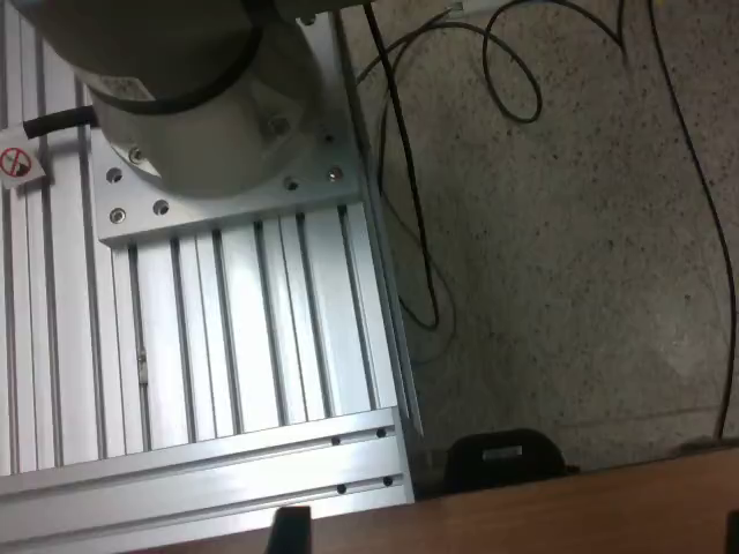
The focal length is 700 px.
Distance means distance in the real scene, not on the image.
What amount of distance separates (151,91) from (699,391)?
43.31 inches

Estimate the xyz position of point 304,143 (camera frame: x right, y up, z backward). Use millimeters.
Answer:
(-43, 91, -473)

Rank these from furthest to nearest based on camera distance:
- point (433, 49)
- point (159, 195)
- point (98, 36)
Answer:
point (433, 49) → point (159, 195) → point (98, 36)

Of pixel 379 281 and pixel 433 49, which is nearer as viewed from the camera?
pixel 379 281

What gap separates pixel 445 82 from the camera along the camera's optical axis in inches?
54.13

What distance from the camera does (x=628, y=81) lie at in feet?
4.388

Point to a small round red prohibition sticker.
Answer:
[13,164]

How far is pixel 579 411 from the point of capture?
1200mm

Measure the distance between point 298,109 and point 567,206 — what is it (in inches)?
36.52

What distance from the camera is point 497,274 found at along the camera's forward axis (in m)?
1.267

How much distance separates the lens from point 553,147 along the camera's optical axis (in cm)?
131.8

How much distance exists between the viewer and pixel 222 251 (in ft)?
1.601

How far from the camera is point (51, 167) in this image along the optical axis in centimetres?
52.0

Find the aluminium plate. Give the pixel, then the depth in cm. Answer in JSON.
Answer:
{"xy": [232, 334], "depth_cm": 47.3}

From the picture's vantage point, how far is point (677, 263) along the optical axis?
1.245 meters

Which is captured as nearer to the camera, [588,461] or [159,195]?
[159,195]

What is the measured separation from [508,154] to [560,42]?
252 millimetres

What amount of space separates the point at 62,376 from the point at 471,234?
91.4 centimetres

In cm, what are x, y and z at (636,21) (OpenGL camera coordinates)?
(51.3, 49.4, -136.4)
